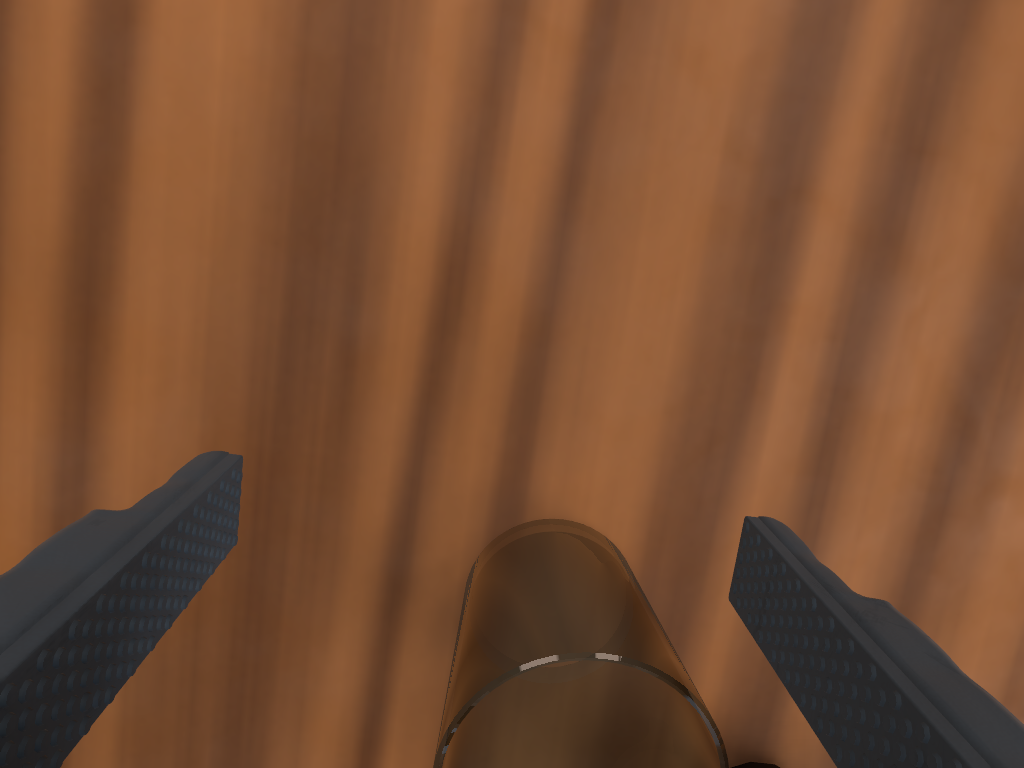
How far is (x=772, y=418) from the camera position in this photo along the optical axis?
0.910 feet

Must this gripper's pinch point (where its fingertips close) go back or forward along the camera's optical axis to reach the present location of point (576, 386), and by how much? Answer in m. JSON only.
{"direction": "forward", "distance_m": 0.068}

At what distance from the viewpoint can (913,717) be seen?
0.12 meters

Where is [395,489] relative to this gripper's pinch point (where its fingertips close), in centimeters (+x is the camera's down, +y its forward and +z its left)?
(0.0, 7.4, 3.6)

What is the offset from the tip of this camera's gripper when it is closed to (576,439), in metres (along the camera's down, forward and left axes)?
(-0.018, 0.072, -0.028)

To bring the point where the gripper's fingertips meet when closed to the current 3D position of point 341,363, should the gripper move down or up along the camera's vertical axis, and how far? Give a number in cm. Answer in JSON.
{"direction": "up", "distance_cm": 4.4}

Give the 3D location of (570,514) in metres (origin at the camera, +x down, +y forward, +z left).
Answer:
(0.047, 0.282, -0.021)

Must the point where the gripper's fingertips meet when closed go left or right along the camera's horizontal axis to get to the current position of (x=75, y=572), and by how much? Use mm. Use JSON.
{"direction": "left", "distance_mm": 65}

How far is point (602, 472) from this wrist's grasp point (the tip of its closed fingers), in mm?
84

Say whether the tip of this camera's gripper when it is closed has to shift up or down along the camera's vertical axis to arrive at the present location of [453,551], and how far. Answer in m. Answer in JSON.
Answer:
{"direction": "down", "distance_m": 0.023}

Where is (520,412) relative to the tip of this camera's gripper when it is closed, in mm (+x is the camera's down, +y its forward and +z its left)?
(-28, 70, -8)

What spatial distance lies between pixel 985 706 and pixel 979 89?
21.2cm

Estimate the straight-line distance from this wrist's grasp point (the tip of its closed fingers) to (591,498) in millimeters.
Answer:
83

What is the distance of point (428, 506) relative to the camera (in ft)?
0.92

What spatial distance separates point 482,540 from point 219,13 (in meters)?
0.19

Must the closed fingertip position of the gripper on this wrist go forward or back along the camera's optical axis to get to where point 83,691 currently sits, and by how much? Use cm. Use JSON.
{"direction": "back", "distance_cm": 8.1}

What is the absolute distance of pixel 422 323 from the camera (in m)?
0.27

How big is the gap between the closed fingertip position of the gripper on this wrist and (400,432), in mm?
80

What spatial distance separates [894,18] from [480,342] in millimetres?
168

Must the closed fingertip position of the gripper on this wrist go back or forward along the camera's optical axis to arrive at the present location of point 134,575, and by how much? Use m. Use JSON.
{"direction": "back", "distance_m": 0.067}
